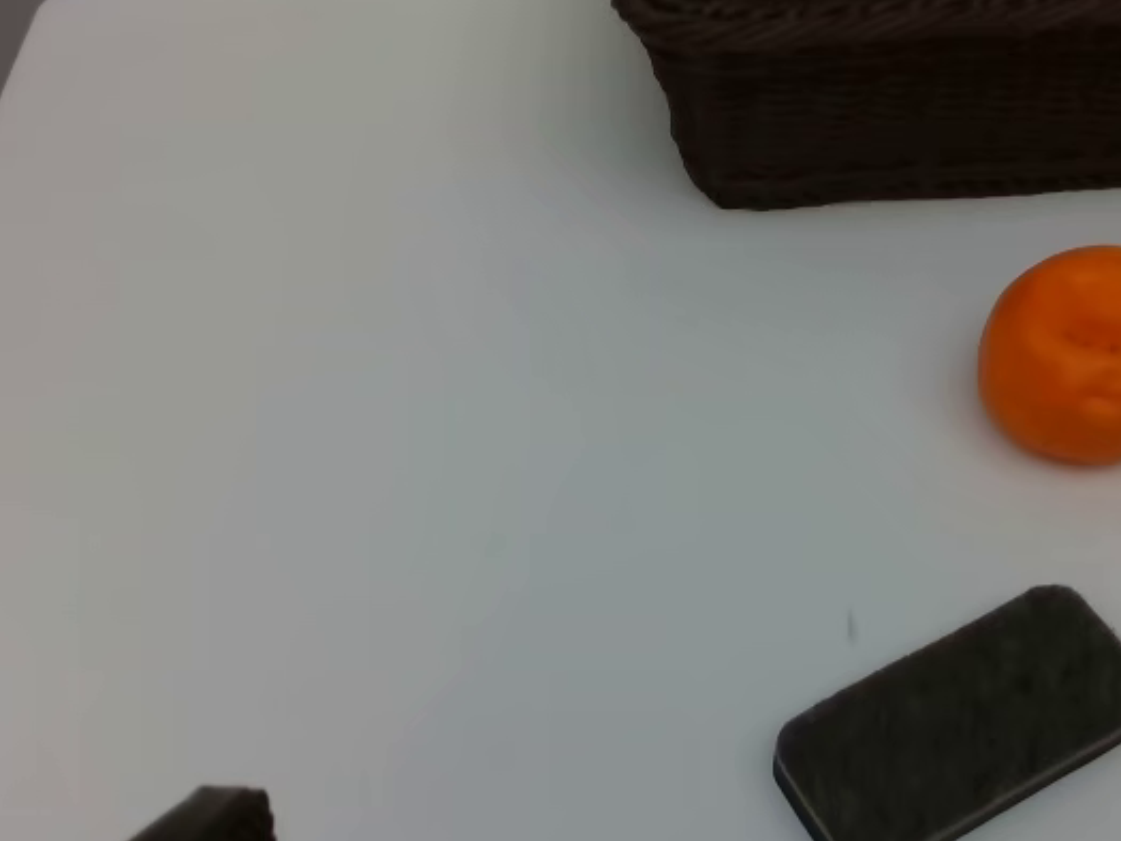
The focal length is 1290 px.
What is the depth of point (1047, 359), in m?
0.42
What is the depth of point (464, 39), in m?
0.58
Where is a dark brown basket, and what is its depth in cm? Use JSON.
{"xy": [816, 94], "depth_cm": 46.6}
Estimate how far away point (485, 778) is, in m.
0.39
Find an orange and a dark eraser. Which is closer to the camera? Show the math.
Orange: pixel (1096, 348), depth ≈ 42.2 cm
Dark eraser: pixel (981, 718), depth ≈ 38.2 cm
Comparison: 38.2 < 42.2
Closer: dark eraser
